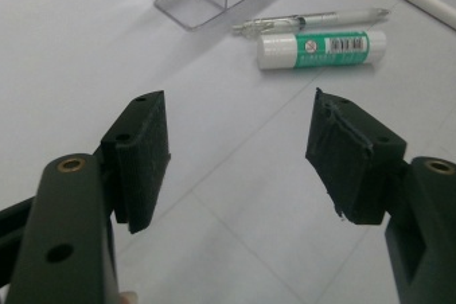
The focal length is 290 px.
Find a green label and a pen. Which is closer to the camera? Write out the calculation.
Green label: at (332, 49), depth ≈ 21.7 cm
Pen: at (289, 24), depth ≈ 25.2 cm
Depths: 21.7 < 25.2
Closer: green label
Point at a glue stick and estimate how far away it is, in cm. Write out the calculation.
Position in the image: (287, 51)
Edges: (258, 52), (386, 46)
Size in the image = √((386 - 258)² + (52 - 46)²) = 128 px
Physical size ≈ 9.7 cm
Depth = focal length · physical size / size in the image = 290 · 9.7 / 128 = 22.0 cm
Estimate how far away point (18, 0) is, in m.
0.275
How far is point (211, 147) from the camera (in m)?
0.199
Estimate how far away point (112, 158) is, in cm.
8.1
